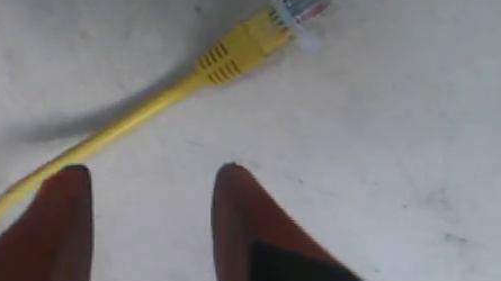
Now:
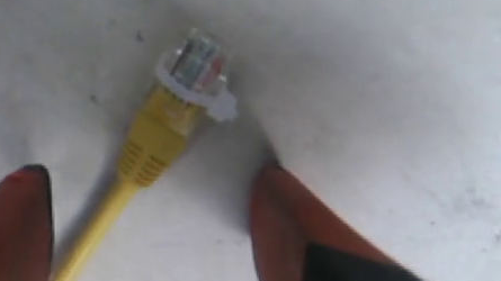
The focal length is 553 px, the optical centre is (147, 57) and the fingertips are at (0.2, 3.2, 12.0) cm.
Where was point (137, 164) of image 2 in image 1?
[217, 63]
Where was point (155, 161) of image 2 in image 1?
[233, 66]
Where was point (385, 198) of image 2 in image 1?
[375, 172]
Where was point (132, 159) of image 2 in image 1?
[215, 57]
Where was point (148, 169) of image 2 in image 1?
[223, 70]
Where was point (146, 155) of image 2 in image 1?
[228, 58]
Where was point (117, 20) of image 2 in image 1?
out of view
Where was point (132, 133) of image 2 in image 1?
[226, 37]
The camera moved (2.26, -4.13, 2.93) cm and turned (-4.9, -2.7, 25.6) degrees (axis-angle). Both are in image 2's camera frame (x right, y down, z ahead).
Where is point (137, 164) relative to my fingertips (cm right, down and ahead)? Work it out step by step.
Match in image 1: (217, 63)
Lens distortion: small
Without the rotation = (217, 63) rotated by (4.9, 2.7, -25.6) degrees = (228, -20)
Parallax in y = -20 - 164 = -184 px
Pixels from centre = -20 - 57 = -77 px
Depth = (focal length · move down - pixels from centre · move ahead) / parallax = (553 · (-4.13) - (-77) · 2.93) / (-184) = (-2283.89 - (-225.61)) / (-184) = -2058.28 / (-184) = 11.2 cm
Right of the camera = (x - centre x) · depth / focal length = (137 - 147) · 11.2 / 553 = -0.2 cm
Down from the camera = (y - centre y) · depth / focal length = (164 - 57) · 11.2 / 553 = 2.2 cm
From the fingertips = (right, down, depth) - fingertips = (-0.2, 2.2, 11.2) - (0.2, 3.2, 12.0) = (-0.4, -1.0, -0.8) cm
Between the fingers? maybe
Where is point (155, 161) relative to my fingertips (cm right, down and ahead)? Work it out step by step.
Match in image 1: (233, 66)
Lens distortion: small
Without the rotation = (233, 66) rotated by (4.9, 2.7, -25.6) degrees = (244, -24)
Parallax in y = -24 - 161 = -185 px
Pixels from centre = -24 - 57 = -81 px
Depth = (focal length · move down - pixels from centre · move ahead) / parallax = (553 · (-4.13) - (-81) · 2.93) / (-185) = (-2283.89 - (-237.33)) / (-185) = -2046.56 / (-185) = 11.1 cm
Right of the camera = (x - centre x) · depth / focal length = (155 - 147) · 11.1 / 553 = 0.2 cm
Down from the camera = (y - centre y) · depth / focal length = (161 - 57) · 11.1 / 553 = 2.1 cm
From the fingertips = (right, down, depth) - fingertips = (0.2, 2.1, 11.1) - (0.2, 3.2, 12.0) = (0.0, -1.1, -0.9) cm
Between the fingers? maybe
